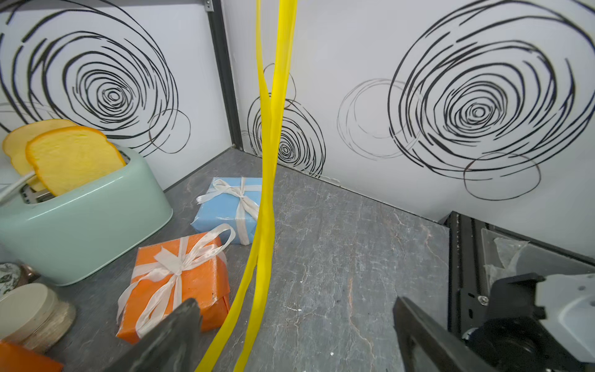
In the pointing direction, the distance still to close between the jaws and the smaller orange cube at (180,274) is 6.8 inches.
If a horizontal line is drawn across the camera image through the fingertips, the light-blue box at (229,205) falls above it.
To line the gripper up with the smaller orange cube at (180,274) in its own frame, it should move 7.1 inches to the left and 6.8 inches down.
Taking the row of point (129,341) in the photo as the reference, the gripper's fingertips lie above it.
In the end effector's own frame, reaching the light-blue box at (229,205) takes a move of 5.5 inches to the left, 5.6 inches down and 12.3 inches forward.
